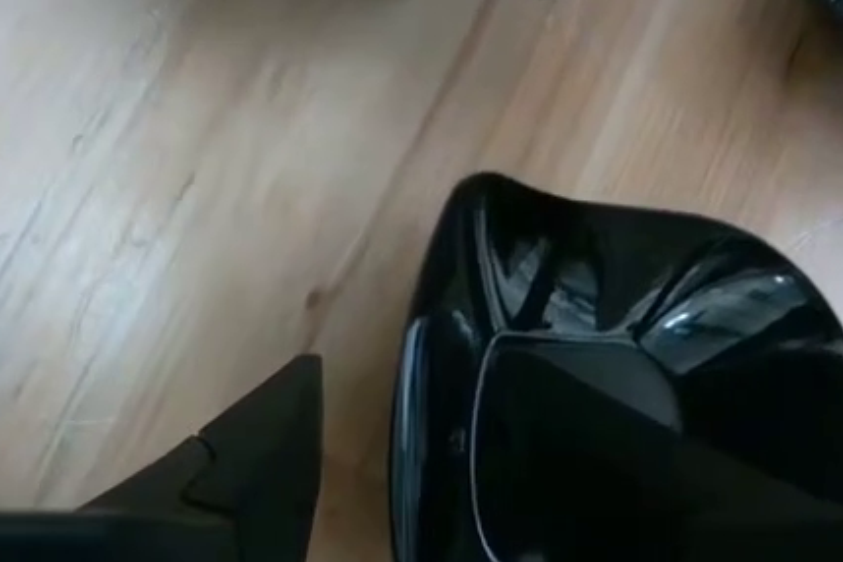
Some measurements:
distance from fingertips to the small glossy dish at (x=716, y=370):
0.05 m
